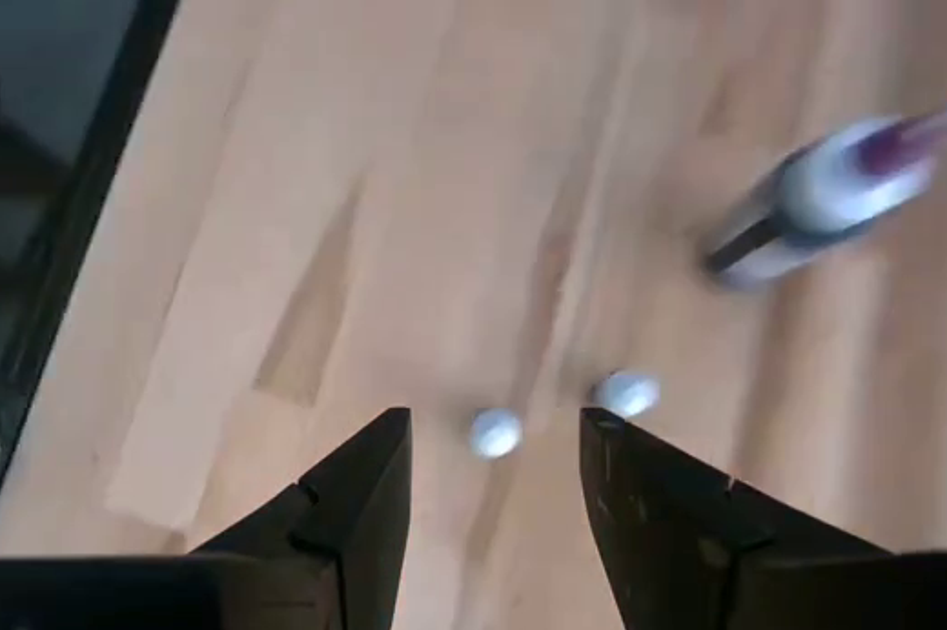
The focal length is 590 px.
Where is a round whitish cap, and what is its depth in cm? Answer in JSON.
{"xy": [498, 421], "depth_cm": 22.1}
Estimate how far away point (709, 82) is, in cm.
27.6
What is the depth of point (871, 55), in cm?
27.3
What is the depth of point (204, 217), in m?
0.284
